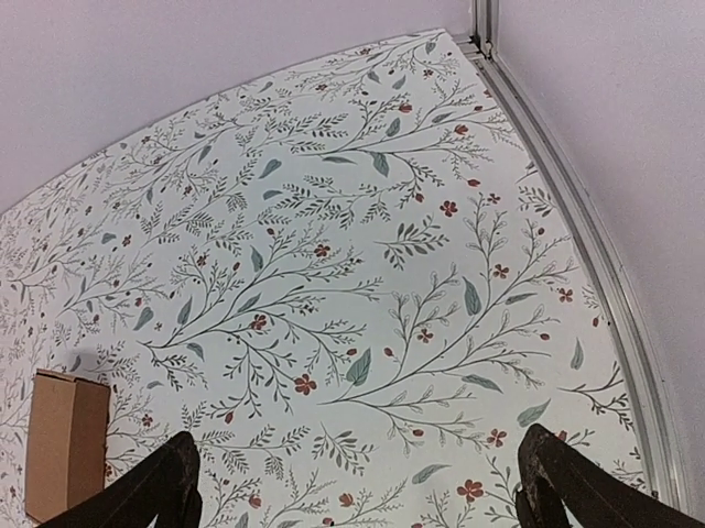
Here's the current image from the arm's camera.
Advance the TCP 4.5 cm along its approach direction: would it remain short of the box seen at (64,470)? Answer: yes
State the up/down offset of the box from the gripper's pointing line in the gripper frame. Answer: 21.4 cm down
What side-to-side motion aligns the claw with the box? Answer: 29.4 cm left
